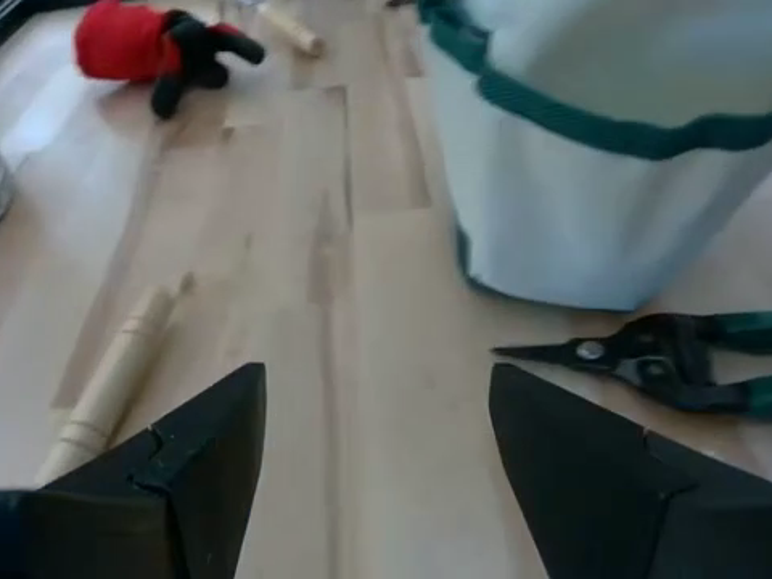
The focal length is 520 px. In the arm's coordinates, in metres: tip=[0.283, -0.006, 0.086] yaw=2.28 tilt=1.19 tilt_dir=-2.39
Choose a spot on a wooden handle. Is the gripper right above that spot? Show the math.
Wooden handle: pixel (119, 375)
Where the gripper would land: (394, 549)
Gap right in the picture ~ -0.103 m
Gap up in the picture ~ 0.064 m
Picture right, in the arm's axes = (cos(yaw), sin(yaw)) = (cos(2.28), sin(2.28)) = (-0.651, 0.759)
Picture up, in the arm's axes = (-sin(yaw), cos(yaw)) = (-0.759, -0.651)
Move = gap right * picture right + gap up * picture up = -0.103 * (-0.651, 0.759) + 0.064 * (-0.759, -0.651) = (0.018, -0.120) m
Goal = tip + move = (0.283, -0.006) + (0.018, -0.120) = (0.301, -0.126) m
Length of the move = sqrt(0.018**2 + (-0.120)**2) = 0.121 m
Lined up (within 0.02 m)? 0.121 >= 0.02, so no
